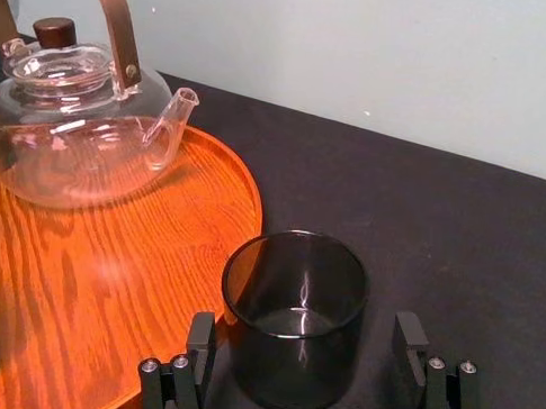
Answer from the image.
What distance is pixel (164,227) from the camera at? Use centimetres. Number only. 31.5
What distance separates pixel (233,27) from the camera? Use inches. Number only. 19.0
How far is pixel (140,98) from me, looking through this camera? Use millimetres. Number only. 316
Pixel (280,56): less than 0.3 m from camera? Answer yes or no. No
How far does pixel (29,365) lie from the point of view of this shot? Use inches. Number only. 9.1
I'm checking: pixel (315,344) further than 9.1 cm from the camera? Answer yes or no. Yes
